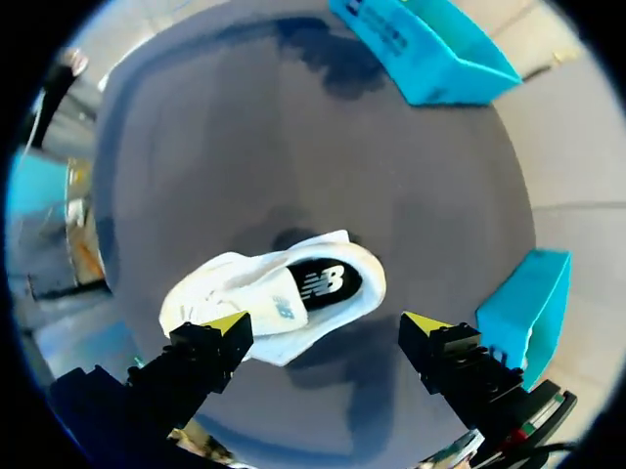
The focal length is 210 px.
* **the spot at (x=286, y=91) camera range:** 25.4 cm
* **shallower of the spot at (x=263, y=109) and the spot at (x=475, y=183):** the spot at (x=263, y=109)
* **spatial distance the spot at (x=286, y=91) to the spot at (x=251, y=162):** 13.2 cm
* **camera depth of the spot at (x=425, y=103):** 27.8 cm
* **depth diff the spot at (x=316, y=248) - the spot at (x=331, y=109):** -8.2 cm
